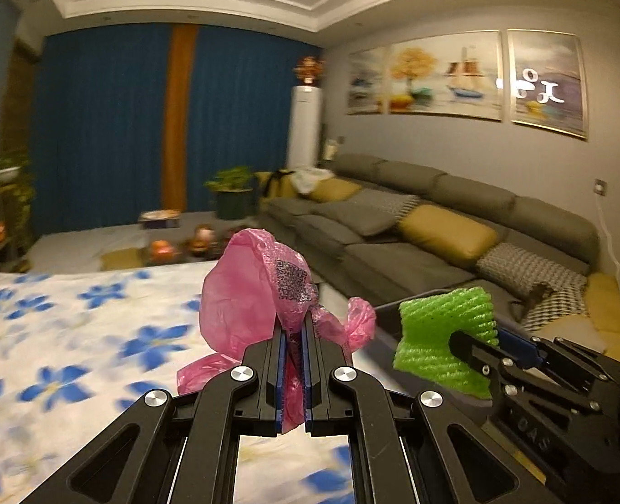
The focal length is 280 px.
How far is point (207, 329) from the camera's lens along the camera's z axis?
0.408 ft

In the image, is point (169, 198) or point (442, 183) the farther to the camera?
point (169, 198)

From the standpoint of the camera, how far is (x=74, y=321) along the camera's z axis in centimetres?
32.5

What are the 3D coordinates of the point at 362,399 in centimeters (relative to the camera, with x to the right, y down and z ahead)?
(1.4, 3.9, 6.6)

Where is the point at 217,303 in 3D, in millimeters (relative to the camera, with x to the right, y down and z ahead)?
(-42, 24, 121)

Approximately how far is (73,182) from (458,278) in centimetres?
362.6

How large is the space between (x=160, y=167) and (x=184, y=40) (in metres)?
1.577

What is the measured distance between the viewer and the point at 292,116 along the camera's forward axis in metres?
3.159

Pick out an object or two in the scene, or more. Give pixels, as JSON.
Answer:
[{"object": "floral sheet", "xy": [47, 327]}]

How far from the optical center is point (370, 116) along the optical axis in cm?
266.1

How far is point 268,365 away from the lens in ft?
0.278

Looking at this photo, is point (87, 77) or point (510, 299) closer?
point (510, 299)

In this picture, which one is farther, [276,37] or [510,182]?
[276,37]

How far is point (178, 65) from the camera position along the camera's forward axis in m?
2.350

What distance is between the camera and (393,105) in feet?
7.786

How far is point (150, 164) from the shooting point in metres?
2.636

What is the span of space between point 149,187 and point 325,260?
223.6 centimetres

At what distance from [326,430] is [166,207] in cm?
334.5
